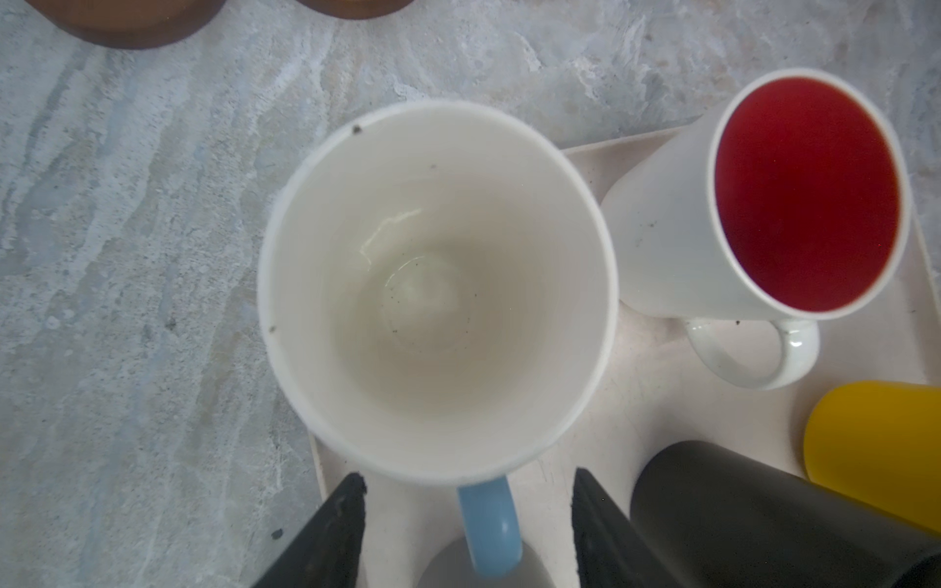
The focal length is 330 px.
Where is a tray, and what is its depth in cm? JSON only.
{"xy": [661, 401], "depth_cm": 19.3}
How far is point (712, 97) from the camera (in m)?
0.213
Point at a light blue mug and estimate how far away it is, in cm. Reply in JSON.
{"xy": [439, 278], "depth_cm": 17.9}
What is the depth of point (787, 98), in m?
0.126
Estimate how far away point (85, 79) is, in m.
0.166
